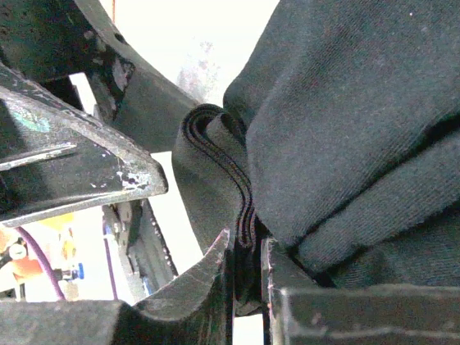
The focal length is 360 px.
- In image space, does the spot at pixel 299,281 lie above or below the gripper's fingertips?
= below
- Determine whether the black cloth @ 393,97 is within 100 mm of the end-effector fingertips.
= yes
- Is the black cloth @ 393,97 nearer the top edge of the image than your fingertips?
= yes
